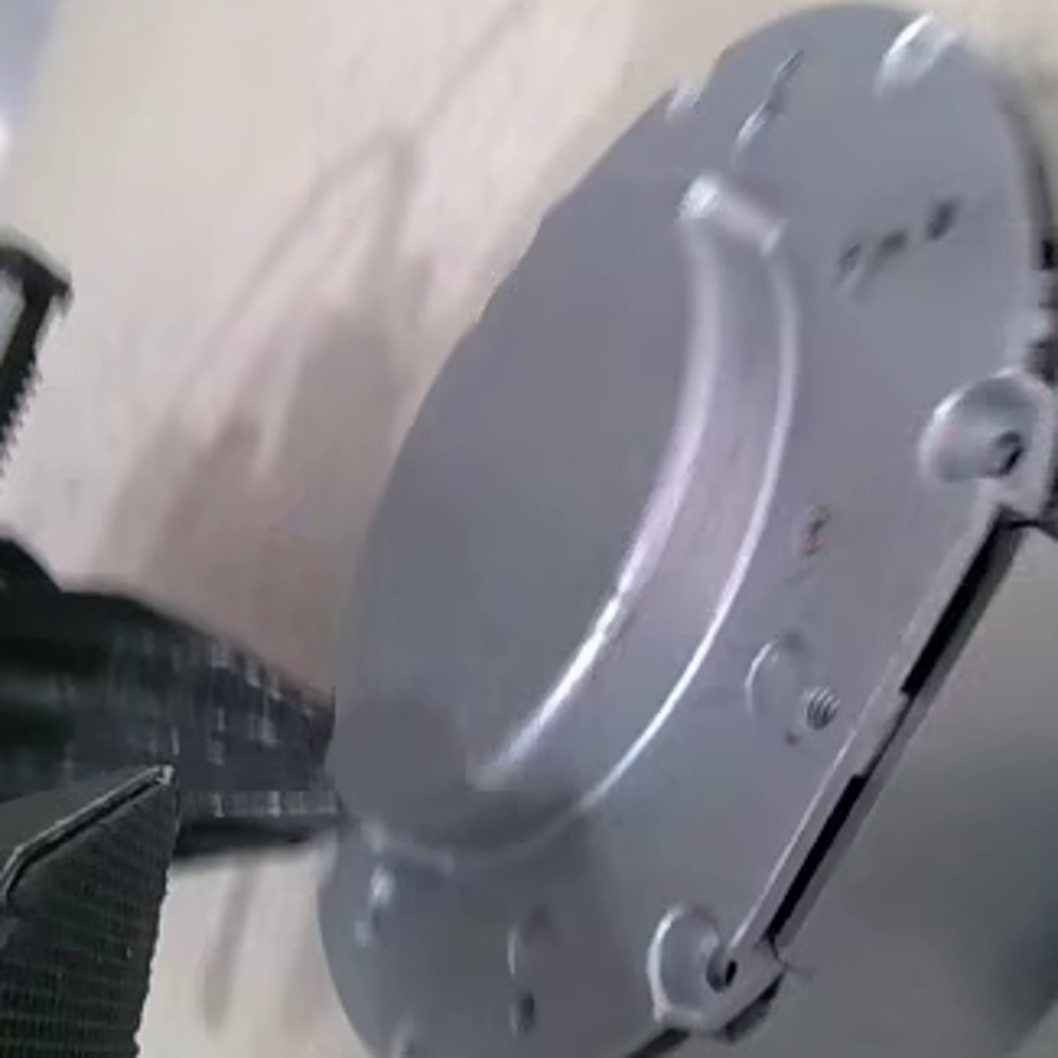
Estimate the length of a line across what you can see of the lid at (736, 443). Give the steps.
Physical size ≈ 8.8 cm
Opposite edges: (390, 1053), (960, 51)
Size in pixels = √((960 − 390)² + (1053 − 51)²) = 1153 px
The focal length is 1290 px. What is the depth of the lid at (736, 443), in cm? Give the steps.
Distance from the camera = focal length × physical size ÷ size in pixels = 1290 × 8.8 ÷ 1153 = 9.8 cm
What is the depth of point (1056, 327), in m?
0.073
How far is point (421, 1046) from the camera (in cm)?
10.7
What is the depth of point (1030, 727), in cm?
7.8
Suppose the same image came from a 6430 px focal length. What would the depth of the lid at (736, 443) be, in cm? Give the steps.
Distance from the camera = focal length × physical size ÷ size in pixels = 6430 × 8.8 ÷ 1153 = 49.1 cm
